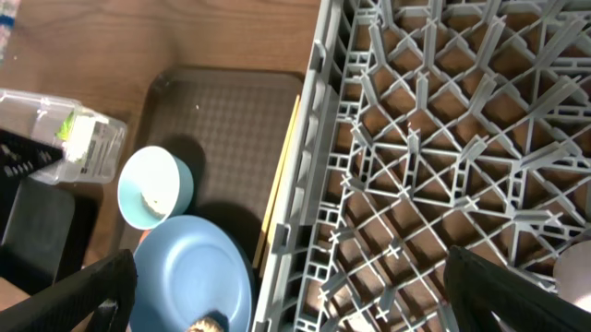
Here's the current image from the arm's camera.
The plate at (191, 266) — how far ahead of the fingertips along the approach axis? 25.8 centimeters.
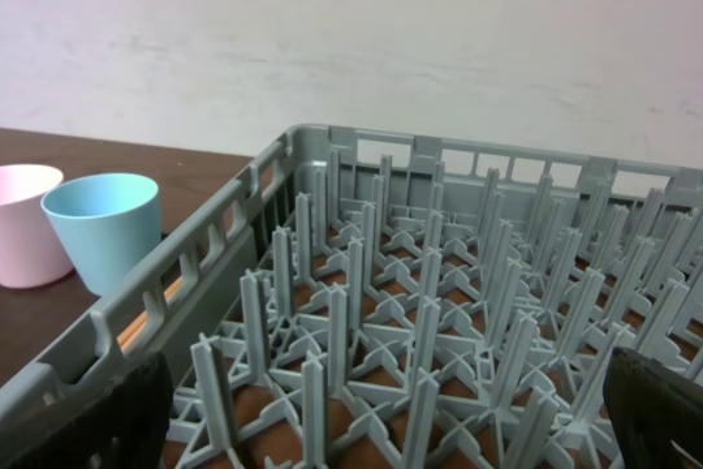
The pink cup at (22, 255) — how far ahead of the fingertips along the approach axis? 21.3 centimeters.
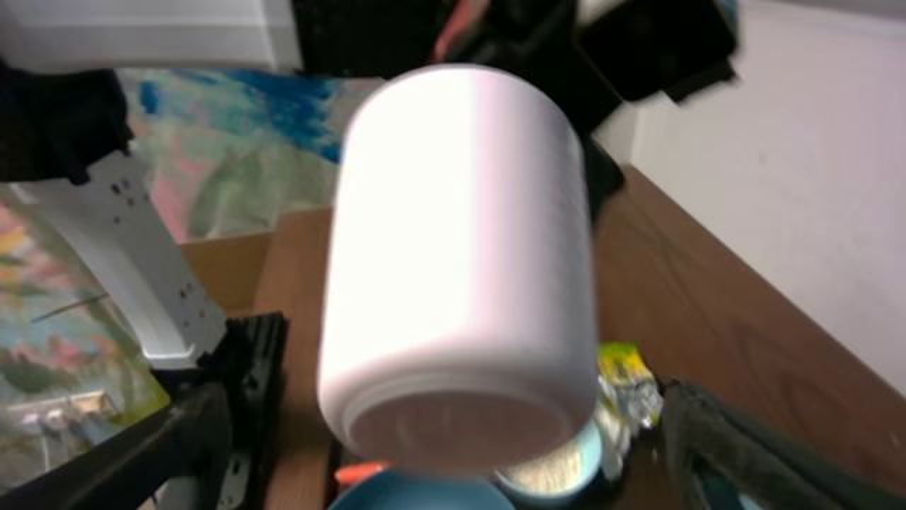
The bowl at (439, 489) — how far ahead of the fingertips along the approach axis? 23.5 centimeters.
